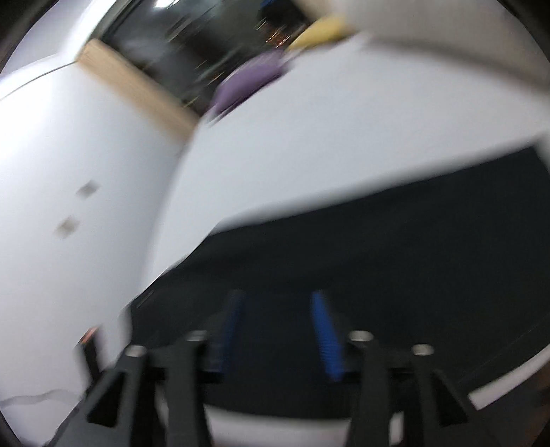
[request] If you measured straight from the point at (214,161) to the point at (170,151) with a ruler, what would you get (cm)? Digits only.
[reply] 174.9
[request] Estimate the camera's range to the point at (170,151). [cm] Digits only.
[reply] 199.1
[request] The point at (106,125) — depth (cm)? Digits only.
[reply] 134.1
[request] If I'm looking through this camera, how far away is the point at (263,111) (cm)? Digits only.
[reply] 60.3
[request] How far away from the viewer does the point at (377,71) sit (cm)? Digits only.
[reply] 36.7
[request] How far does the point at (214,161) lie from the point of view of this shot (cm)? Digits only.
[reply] 61.1
